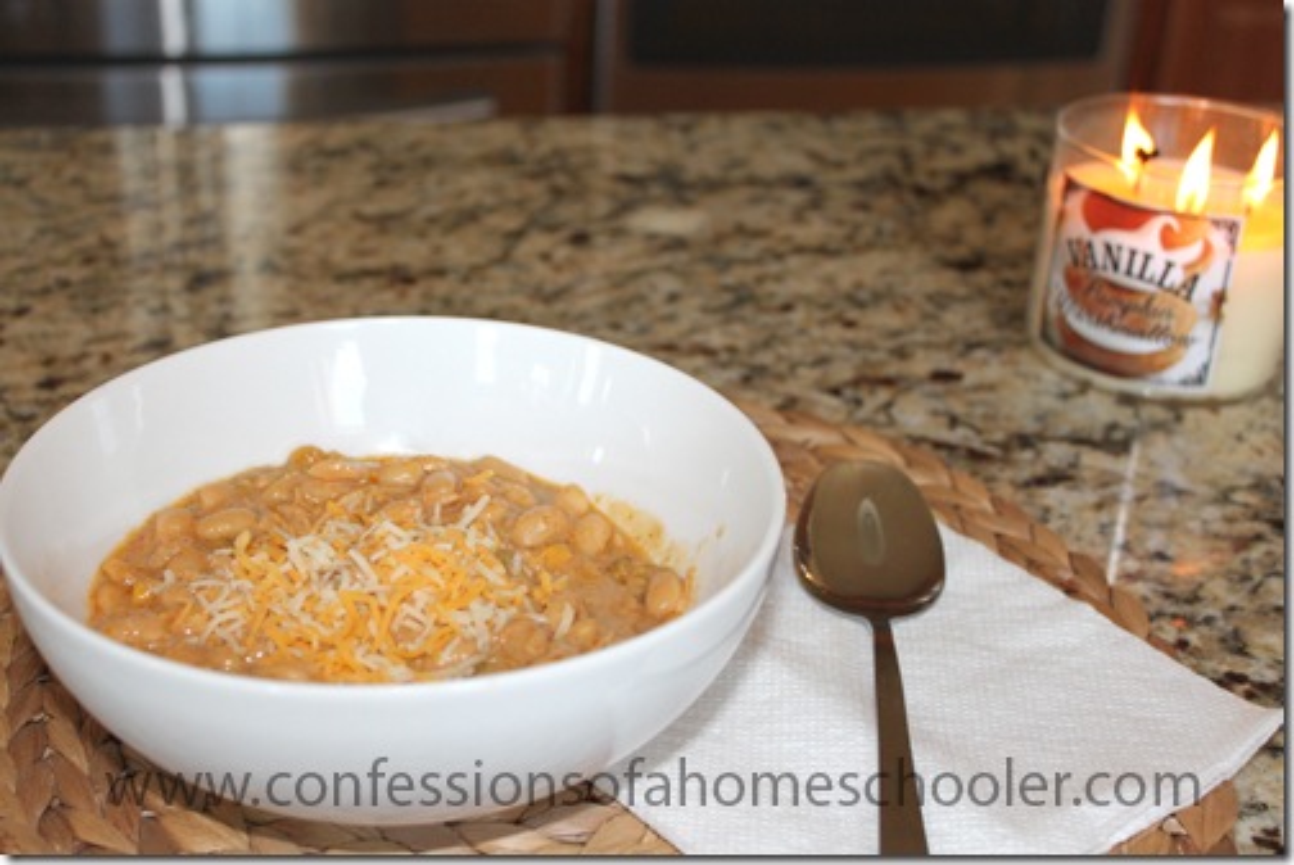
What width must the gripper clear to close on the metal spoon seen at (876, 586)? 36 mm
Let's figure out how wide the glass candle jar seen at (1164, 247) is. 98 mm
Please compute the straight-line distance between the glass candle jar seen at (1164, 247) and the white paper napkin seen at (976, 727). 227 mm
